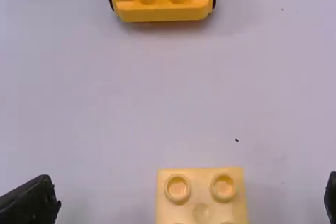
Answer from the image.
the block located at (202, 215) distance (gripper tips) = 1.0 centimeters.
